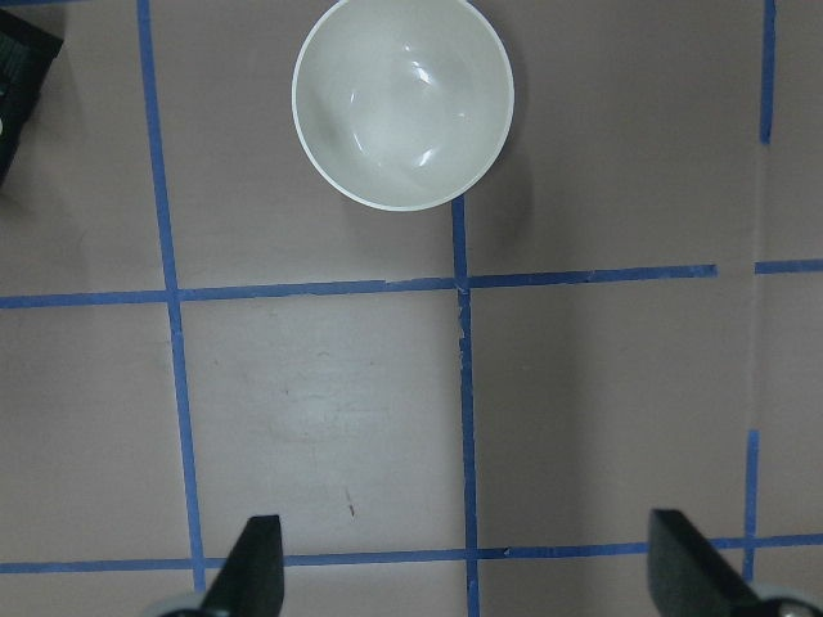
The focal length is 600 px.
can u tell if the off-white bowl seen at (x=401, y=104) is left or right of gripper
Left, that's it.
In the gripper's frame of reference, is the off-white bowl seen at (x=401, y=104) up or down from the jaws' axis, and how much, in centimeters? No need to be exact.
Go 18 centimeters up.
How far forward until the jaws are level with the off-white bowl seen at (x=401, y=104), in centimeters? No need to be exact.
33 centimeters along the approach axis.
